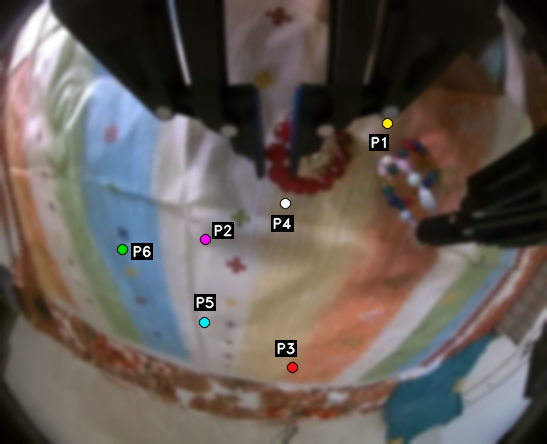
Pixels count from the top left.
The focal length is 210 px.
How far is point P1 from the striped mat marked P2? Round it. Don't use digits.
nineteen centimetres
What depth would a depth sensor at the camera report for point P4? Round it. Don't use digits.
seventeen centimetres
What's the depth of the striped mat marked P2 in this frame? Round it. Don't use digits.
nineteen centimetres
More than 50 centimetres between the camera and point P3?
no
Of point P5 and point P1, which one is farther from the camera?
point P5
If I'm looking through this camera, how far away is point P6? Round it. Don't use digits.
twenty-one centimetres
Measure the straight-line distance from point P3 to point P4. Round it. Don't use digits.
thirty-three centimetres
